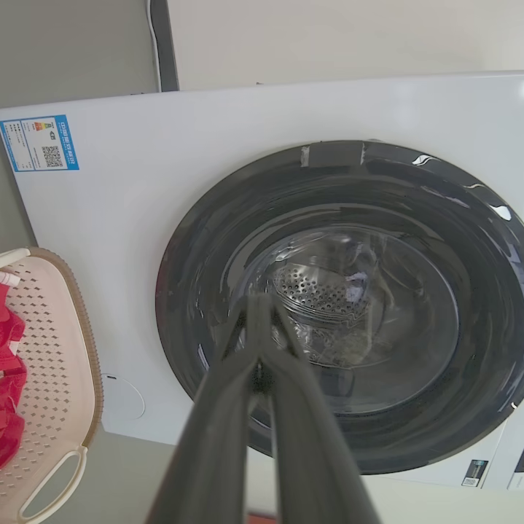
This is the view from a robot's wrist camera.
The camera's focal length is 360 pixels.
(1) the blue-edged label at (38, 138) how wide
In cm, please.
Solution: 6.2 cm.
